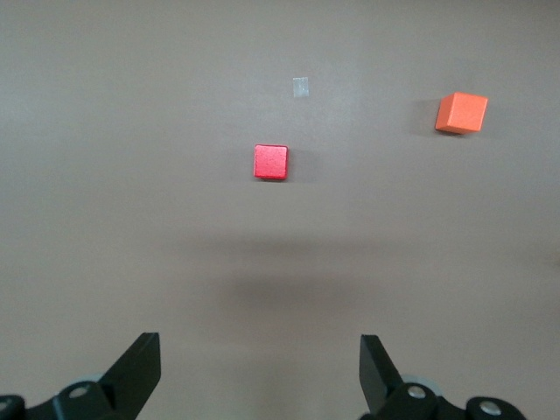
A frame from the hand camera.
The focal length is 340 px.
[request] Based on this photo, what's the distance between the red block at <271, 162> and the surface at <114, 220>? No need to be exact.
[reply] around 298mm
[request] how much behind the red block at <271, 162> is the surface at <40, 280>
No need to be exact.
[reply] around 99mm
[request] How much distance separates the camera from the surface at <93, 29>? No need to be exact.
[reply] around 535mm
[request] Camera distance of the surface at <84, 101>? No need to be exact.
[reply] around 554mm
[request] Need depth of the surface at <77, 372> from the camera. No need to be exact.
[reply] around 634mm
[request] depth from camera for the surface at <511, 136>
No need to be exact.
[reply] around 533mm
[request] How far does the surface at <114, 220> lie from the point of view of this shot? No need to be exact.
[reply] around 584mm
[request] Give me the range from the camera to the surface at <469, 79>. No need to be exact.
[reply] around 523mm
